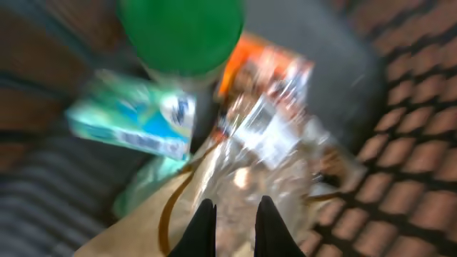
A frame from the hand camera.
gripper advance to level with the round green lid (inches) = 3
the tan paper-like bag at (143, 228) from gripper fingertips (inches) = 3
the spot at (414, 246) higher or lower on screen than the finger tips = lower
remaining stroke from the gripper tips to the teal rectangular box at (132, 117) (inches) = 3
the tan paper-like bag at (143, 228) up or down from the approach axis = down
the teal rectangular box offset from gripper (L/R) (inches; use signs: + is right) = -3
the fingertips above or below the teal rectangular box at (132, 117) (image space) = below
